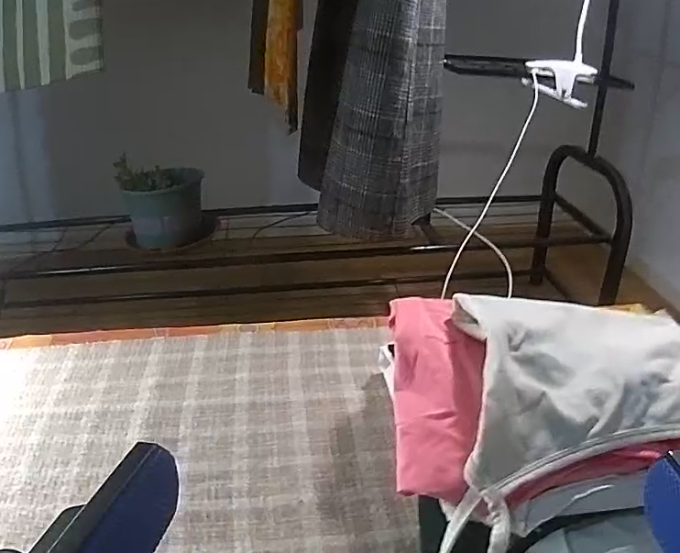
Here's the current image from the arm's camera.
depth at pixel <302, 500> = 0.4 m.
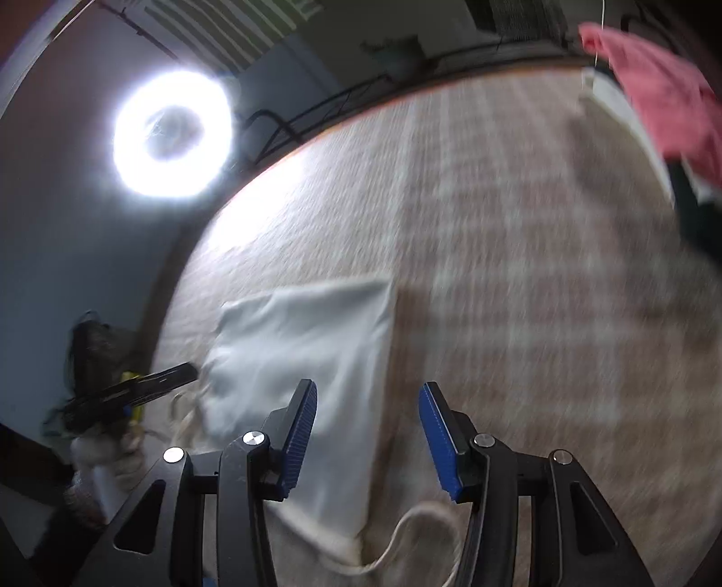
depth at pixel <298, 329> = 0.2 m.
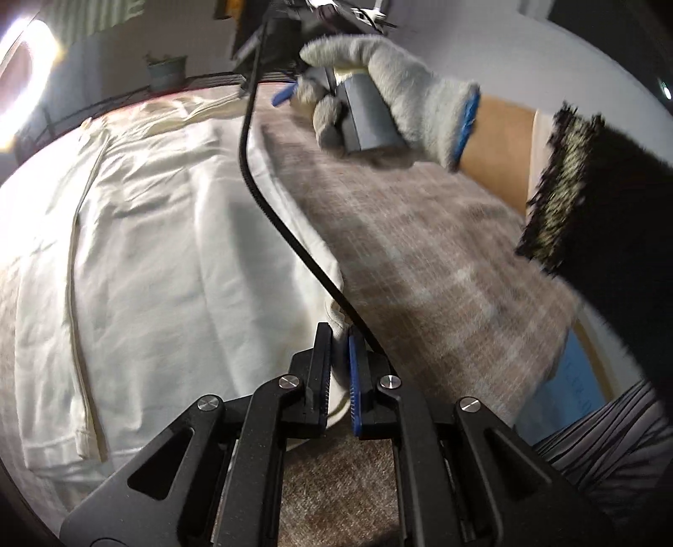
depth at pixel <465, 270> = 0.2 m.
